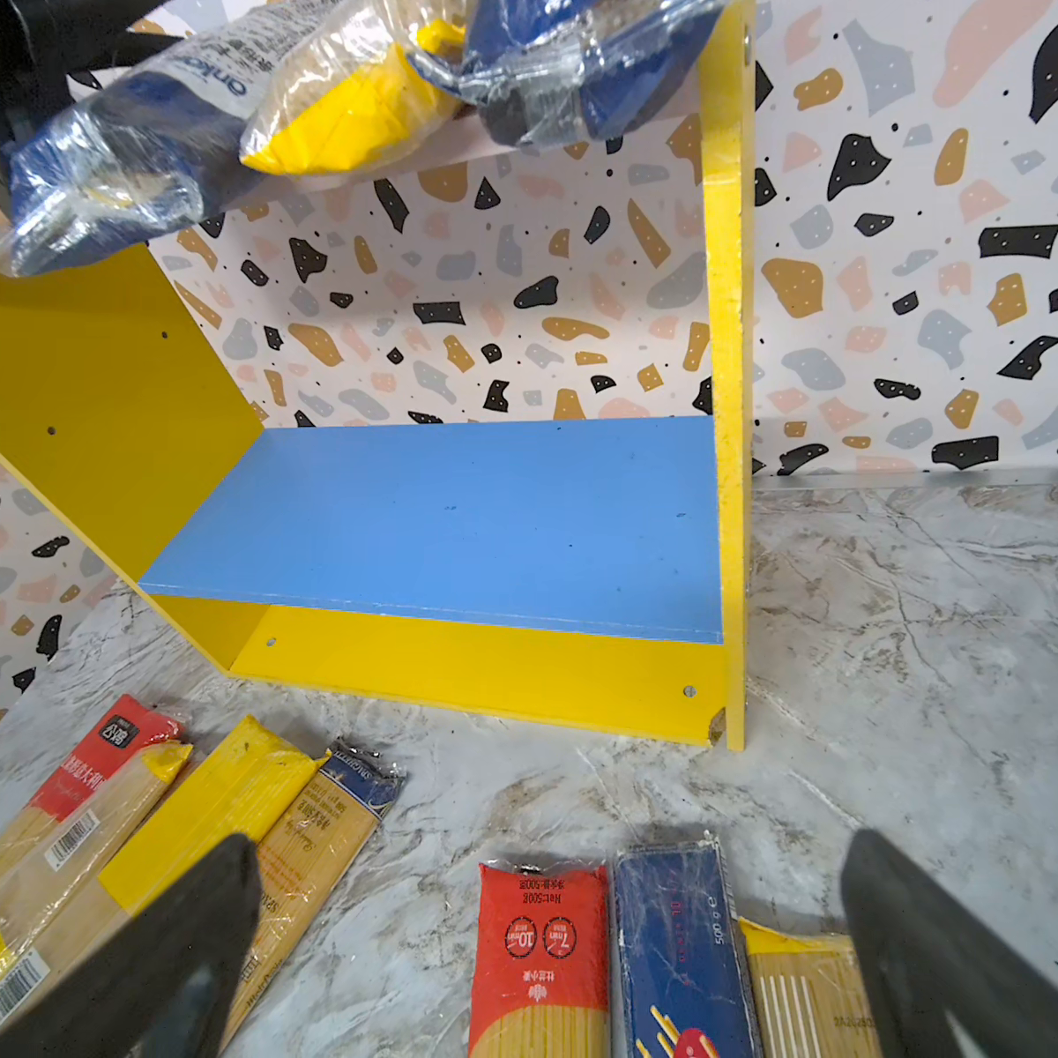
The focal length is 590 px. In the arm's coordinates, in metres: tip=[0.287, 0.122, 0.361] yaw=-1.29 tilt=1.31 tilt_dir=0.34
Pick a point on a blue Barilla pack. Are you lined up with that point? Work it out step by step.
Blue Barilla pack: pixel (680, 935)
Where the gripper would land if lowered vertically: below the picture
Gap right in the picture ~ 0.007 m
Gap up in the picture ~ 0.067 m
Picture right, in the arm's axes = (cos(yaw), sin(yaw)) = (cos(-1.29), sin(-1.29)) = (0.277, -0.961)
Picture up, in the arm's axes = (-sin(yaw), cos(yaw)) = (0.961, 0.277)
Move = gap right * picture right + gap up * picture up = 0.007 * (0.277, -0.961) + 0.067 * (0.961, 0.277) = (0.066, 0.012) m
Target = tip + move = (0.287, 0.122) + (0.066, 0.012) = (0.353, 0.134) m
Distance to move = sqrt(0.066**2 + 0.012**2) = 0.067 m
Lined up (within 0.02 m)? 0.067 >= 0.02, so no
